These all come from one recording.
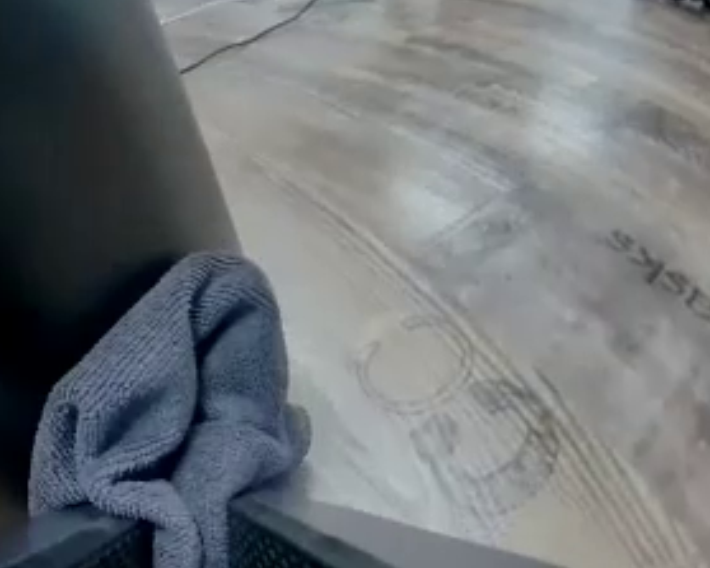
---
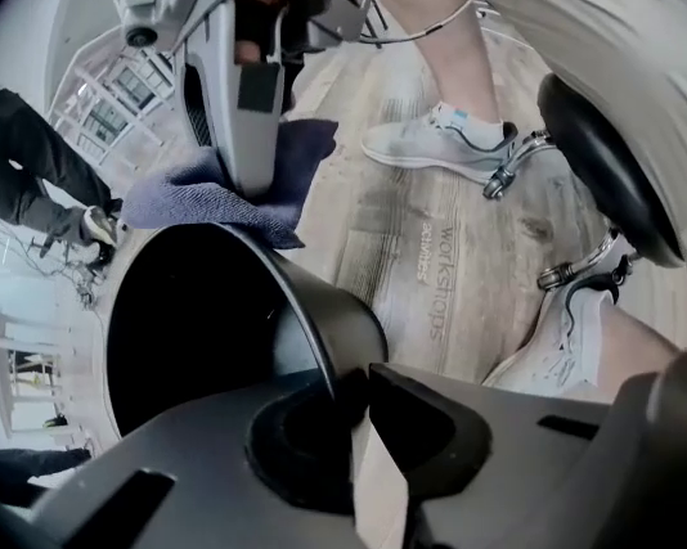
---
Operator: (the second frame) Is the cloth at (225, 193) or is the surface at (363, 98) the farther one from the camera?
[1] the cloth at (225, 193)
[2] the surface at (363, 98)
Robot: 2
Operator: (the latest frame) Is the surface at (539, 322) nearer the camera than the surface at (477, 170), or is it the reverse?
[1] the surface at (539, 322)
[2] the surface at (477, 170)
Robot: 1
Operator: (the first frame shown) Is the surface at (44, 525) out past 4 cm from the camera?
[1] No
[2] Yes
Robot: 2
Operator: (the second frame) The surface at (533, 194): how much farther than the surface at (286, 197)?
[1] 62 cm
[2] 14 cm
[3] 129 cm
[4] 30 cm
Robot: 2
